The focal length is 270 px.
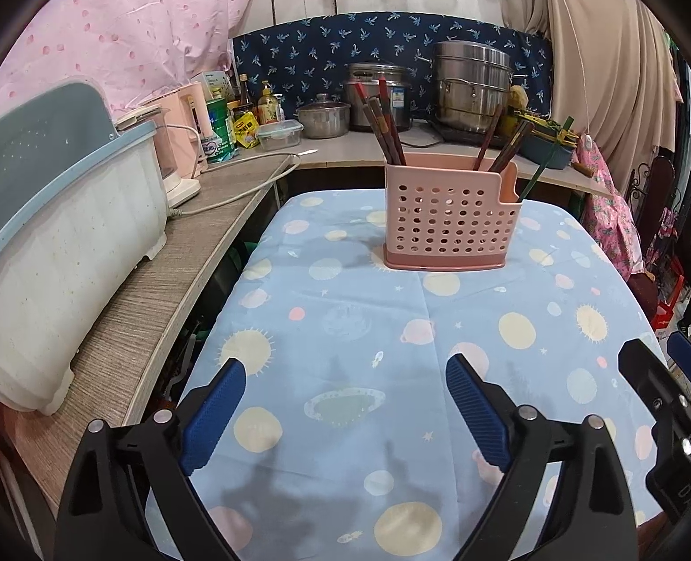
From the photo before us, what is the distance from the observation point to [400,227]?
0.33 m

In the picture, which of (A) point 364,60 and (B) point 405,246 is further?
(A) point 364,60

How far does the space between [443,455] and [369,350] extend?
13.2 centimetres

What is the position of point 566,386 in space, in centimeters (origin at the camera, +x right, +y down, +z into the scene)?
(24.4, 11.6, 20.7)

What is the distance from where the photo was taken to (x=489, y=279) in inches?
13.30

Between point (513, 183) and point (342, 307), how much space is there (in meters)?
0.29

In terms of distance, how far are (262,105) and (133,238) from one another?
865 mm

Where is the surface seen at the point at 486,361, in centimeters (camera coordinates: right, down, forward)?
(15.0, 8.5, 25.1)

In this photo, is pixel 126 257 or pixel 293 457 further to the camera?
pixel 126 257

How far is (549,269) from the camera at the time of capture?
0.34m

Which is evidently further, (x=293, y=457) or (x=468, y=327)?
(x=468, y=327)

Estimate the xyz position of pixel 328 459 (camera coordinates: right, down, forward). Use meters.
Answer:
(-0.014, 0.153, 0.196)

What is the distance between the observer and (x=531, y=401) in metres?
0.21

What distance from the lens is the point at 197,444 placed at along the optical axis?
0.07 m

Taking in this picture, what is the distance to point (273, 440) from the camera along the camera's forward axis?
209 millimetres

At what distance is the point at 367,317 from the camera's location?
0.31m

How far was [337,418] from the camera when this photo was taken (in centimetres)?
22.5

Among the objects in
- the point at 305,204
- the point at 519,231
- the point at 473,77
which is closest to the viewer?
the point at 519,231

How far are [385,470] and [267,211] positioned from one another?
632 millimetres

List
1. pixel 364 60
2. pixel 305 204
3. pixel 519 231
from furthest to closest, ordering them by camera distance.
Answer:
pixel 364 60, pixel 305 204, pixel 519 231

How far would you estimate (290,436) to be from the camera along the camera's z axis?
213 millimetres

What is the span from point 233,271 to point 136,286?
324 millimetres

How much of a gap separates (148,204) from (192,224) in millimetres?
112
